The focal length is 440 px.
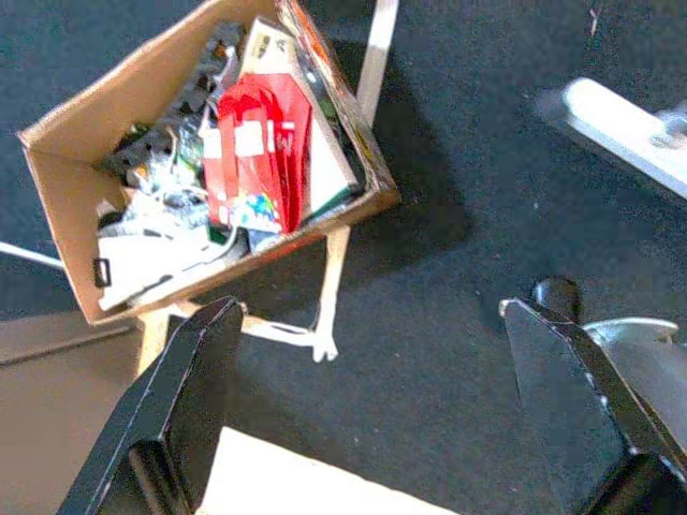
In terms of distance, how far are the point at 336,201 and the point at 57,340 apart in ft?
1.54

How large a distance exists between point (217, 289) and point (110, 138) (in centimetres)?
30.0

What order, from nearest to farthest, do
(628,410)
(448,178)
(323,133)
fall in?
(628,410)
(323,133)
(448,178)

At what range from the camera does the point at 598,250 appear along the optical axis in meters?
0.58

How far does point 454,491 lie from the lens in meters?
0.65

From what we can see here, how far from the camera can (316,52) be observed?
521 mm

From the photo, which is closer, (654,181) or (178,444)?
(178,444)

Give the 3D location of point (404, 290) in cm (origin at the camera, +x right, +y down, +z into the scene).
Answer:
(8.9, 4.7, 65.8)

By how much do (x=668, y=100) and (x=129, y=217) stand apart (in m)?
0.79

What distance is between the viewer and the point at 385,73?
2.171 ft

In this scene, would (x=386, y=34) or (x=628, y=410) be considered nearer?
(x=628, y=410)

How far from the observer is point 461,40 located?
24.82 inches

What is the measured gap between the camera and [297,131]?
52.6 centimetres

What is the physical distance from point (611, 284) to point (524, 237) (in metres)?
0.13

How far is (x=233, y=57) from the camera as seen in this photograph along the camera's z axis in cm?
56.9

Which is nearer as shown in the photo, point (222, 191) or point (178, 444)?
point (178, 444)

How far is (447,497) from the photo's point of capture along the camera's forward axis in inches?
25.66

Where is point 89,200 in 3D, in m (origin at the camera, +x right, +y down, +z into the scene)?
(-0.417, -0.097, 0.711)

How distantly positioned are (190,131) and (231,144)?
0.303 ft

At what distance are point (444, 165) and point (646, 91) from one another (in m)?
0.28

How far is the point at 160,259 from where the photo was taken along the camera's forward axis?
671 millimetres

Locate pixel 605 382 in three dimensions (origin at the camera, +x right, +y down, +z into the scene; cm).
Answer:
(4.4, 2.1, 7.3)

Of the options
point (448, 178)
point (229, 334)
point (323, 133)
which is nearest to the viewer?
point (229, 334)
